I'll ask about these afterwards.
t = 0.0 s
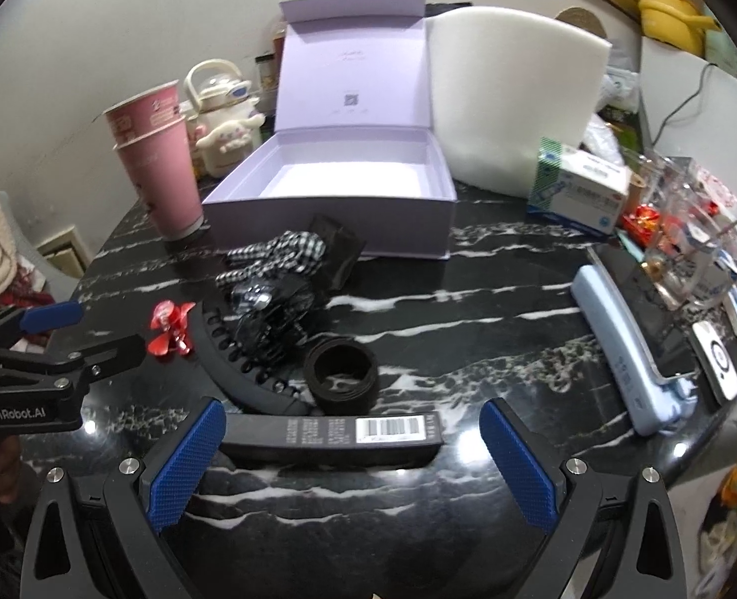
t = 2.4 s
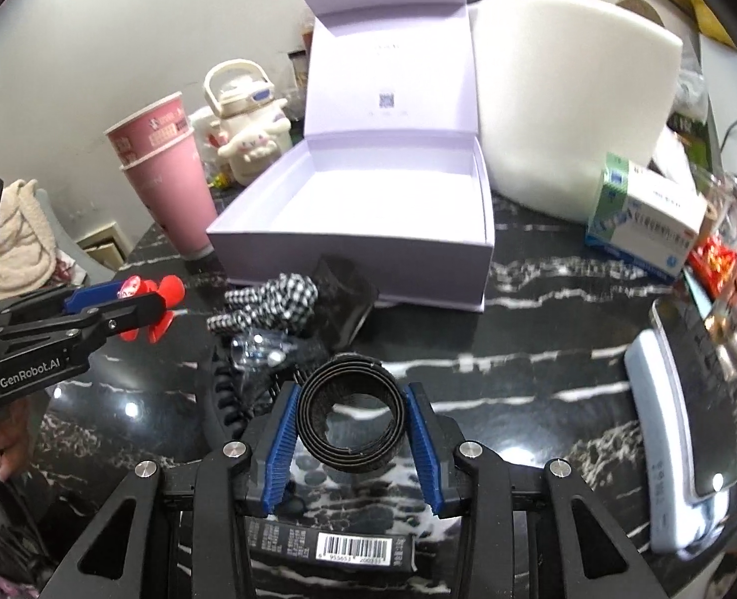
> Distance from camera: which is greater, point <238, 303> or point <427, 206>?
Point <427, 206>
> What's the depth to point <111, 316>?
4.7 inches
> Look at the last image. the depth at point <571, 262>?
9.4 inches
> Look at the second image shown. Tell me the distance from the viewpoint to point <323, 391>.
4.5 inches
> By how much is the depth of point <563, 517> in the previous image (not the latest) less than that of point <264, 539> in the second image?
2.2 inches
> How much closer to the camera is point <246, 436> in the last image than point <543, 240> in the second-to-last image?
8.3 inches
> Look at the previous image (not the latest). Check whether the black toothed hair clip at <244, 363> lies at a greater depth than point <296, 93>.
No
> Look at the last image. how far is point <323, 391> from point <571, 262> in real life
9.8 inches
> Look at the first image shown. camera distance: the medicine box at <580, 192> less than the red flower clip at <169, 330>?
No
